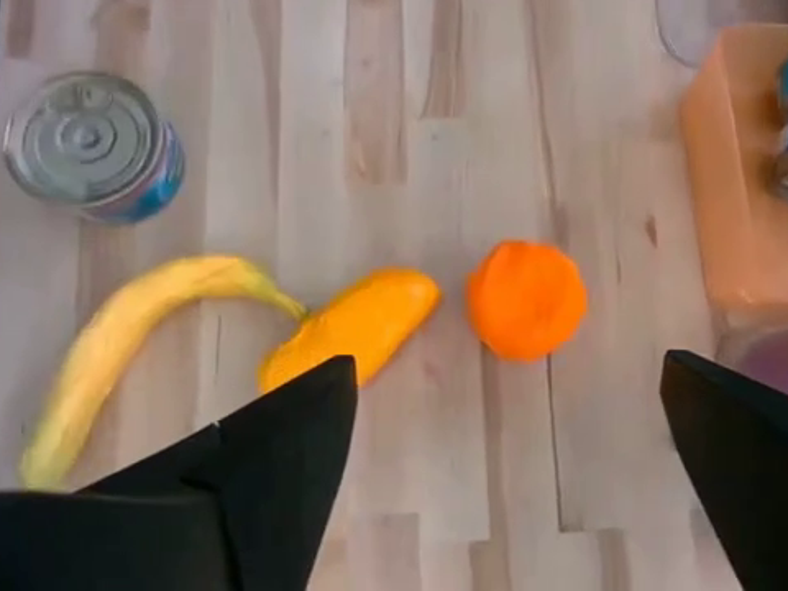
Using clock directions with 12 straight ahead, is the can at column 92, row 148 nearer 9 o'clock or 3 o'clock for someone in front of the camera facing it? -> 3 o'clock
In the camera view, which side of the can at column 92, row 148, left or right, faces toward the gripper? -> right
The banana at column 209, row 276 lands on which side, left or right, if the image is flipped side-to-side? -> right
